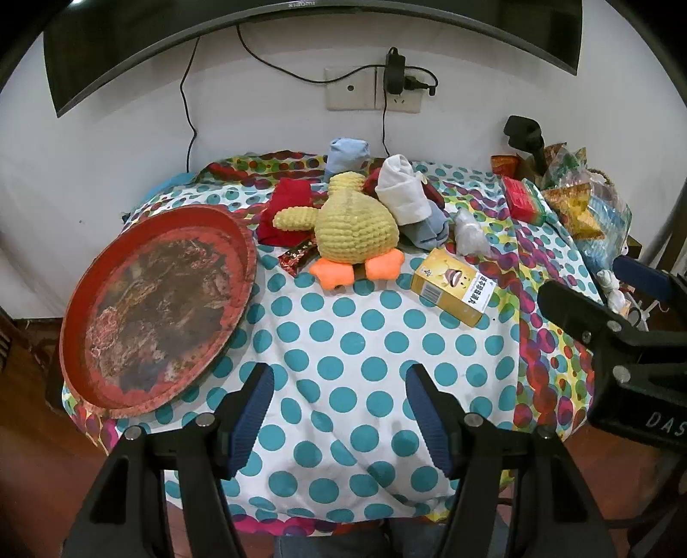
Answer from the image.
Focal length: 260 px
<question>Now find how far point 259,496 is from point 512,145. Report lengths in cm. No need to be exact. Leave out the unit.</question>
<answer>67</answer>
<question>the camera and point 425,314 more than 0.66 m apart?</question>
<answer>No.</answer>
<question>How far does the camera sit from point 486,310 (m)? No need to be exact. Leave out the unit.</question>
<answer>0.27</answer>
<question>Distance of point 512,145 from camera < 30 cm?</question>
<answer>No.</answer>
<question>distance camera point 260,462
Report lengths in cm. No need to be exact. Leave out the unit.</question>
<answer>18</answer>
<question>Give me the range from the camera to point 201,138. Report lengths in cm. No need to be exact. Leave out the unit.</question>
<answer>39</answer>
